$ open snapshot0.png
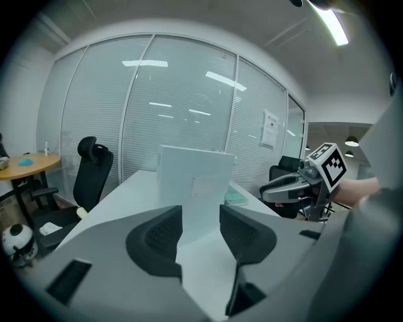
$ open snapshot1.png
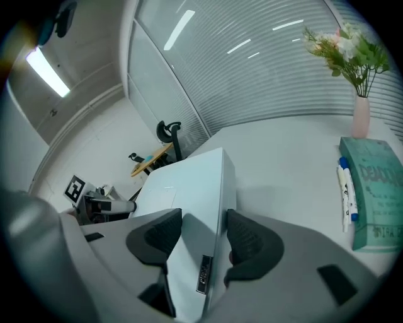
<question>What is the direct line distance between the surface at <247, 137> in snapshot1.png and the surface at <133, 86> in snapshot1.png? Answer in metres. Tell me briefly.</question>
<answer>About 2.232 meters.</answer>
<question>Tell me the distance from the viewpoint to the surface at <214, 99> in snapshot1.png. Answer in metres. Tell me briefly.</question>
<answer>About 0.649 meters from the camera.</answer>
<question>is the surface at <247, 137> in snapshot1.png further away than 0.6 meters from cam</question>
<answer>no</answer>
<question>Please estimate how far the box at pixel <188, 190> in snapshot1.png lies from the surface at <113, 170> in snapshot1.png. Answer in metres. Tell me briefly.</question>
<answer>Roughly 3.268 meters in a straight line.</answer>
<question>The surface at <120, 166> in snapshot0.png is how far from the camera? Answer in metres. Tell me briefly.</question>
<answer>Roughly 0.818 meters from the viewpoint.</answer>
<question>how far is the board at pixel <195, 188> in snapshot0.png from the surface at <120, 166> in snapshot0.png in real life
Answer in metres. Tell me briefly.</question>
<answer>Estimated: 1.002 meters.</answer>
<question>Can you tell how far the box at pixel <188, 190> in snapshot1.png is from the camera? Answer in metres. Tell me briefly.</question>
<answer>I'd estimate 0.120 meters.</answer>
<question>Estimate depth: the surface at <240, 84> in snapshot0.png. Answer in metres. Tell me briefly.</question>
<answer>I'd estimate 0.968 meters.</answer>
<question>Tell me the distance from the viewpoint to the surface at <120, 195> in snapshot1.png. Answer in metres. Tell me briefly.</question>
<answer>I'd say 2.331 meters.</answer>
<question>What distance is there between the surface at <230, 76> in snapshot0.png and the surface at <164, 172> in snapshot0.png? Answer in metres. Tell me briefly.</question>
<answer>I'd say 1.324 meters.</answer>
